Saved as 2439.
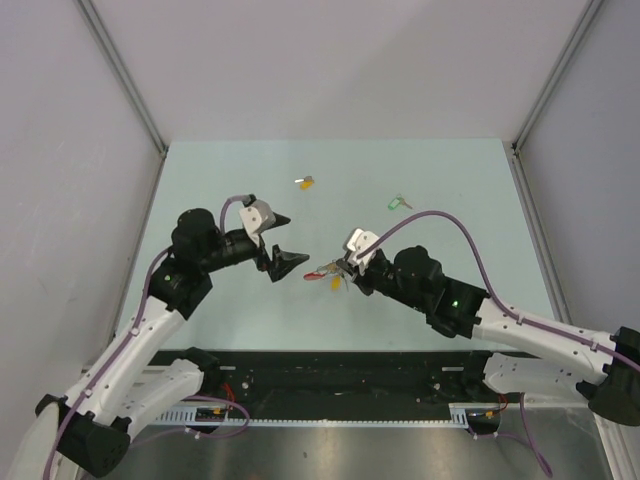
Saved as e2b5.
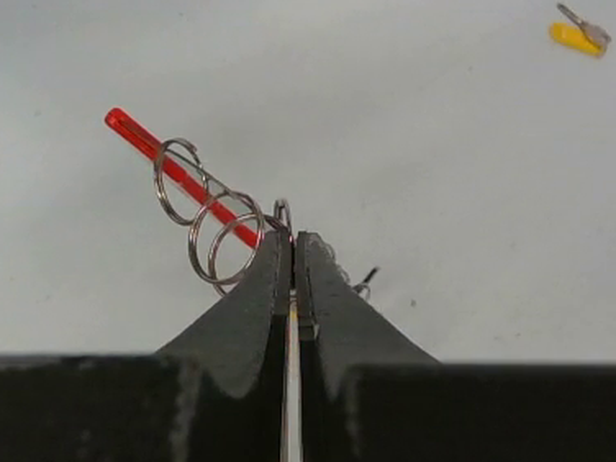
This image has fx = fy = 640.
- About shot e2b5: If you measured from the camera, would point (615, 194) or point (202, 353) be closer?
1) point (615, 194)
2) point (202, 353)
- 2
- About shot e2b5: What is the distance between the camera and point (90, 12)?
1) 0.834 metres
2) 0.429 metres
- 2
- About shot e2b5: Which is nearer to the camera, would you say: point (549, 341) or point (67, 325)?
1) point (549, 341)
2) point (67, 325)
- 2
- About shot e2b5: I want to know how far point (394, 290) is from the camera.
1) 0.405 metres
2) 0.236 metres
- 1
